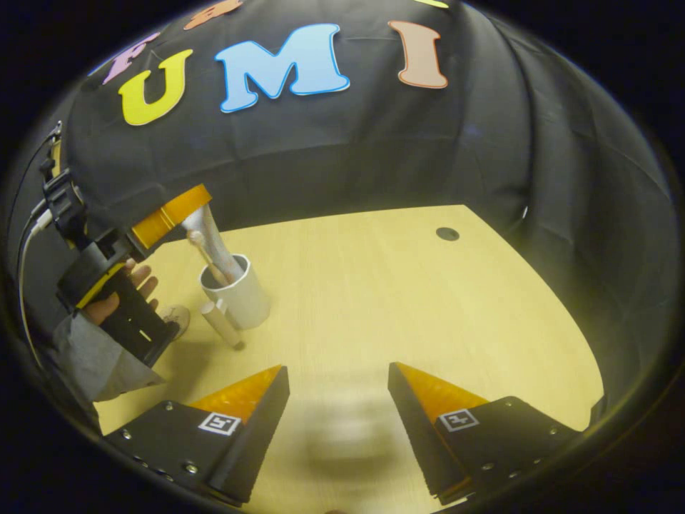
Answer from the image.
Depth comparison between the toothbrush at (215, 270) and the point at (178, 313): which is farther? -> point at (178, 313)
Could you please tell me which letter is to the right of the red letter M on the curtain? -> The letter I, though the M is blue.
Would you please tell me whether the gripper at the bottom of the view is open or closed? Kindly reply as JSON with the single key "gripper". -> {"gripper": "open"}
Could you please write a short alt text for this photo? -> A wide-angle view from a gripper shows a second hand-held gripper near a pale cup on a table, with colourful letters on a dark curtain behind.
